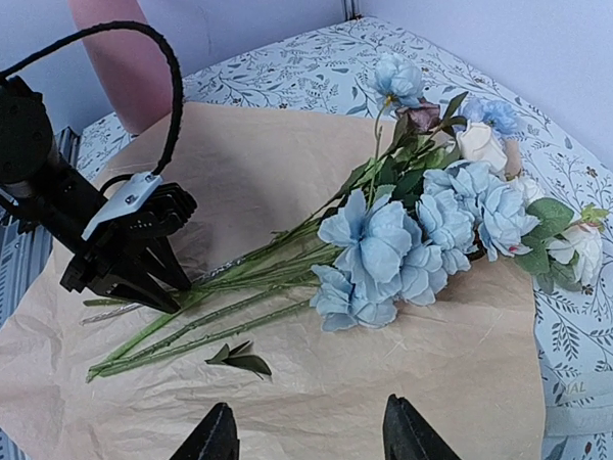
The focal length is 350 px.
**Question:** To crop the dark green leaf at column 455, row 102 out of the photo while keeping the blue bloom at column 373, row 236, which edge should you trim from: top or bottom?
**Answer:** top

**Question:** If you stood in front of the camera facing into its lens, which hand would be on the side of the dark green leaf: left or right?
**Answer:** left

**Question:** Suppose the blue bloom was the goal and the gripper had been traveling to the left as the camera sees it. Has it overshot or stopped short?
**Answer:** overshot

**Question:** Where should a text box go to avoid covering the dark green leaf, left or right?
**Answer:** left

